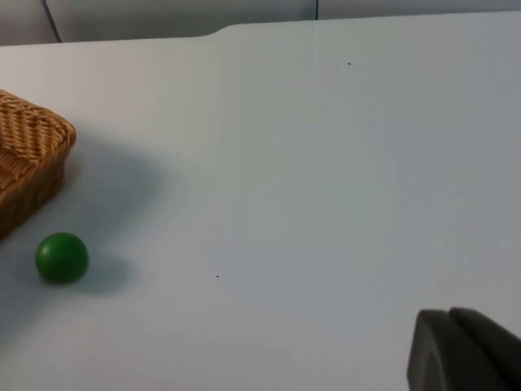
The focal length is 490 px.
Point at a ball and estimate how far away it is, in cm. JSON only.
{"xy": [62, 256], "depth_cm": 43.9}
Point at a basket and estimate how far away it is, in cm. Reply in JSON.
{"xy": [37, 138], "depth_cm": 53.2}
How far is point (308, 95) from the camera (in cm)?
62.7
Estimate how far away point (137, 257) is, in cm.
47.5
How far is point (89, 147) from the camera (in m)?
0.58
